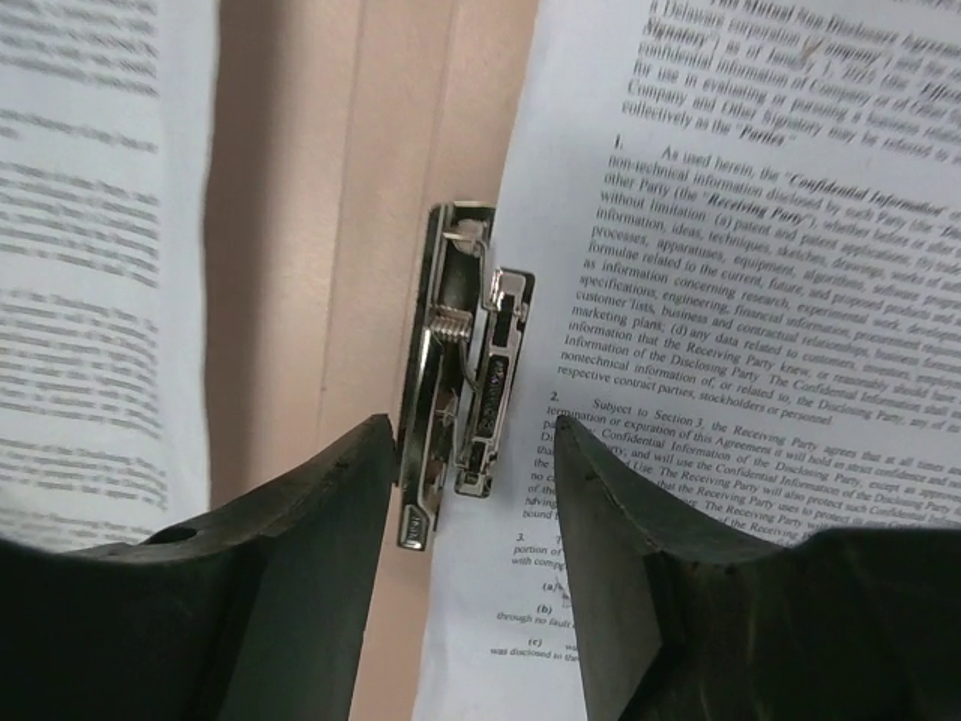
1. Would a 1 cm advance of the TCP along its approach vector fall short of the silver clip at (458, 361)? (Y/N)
Y
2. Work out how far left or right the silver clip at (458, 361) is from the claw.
Left 0.4 cm
